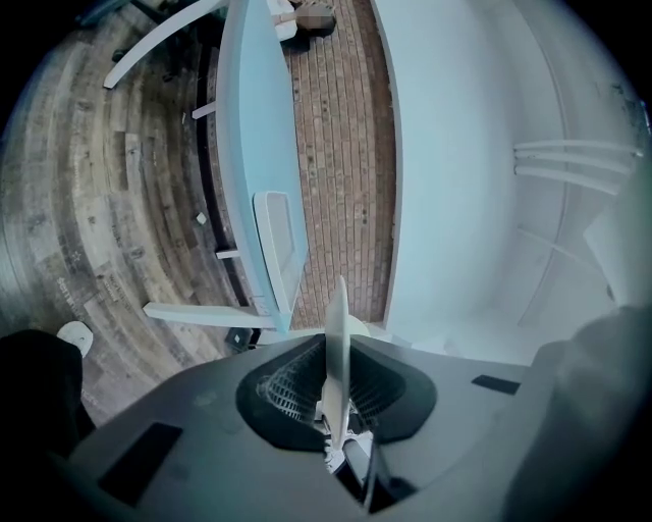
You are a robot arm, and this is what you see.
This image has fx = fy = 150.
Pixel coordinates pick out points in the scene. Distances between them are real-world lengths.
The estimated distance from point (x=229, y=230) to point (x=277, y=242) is 963 mm.
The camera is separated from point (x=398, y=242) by 1080 mm.
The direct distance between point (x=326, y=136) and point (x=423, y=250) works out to 1105 mm.
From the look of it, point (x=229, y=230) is 1085 mm from the camera.
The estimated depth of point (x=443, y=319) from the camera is 1469 mm.
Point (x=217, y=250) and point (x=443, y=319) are 2396 mm apart.
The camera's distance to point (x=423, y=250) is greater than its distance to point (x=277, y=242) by 717 mm.
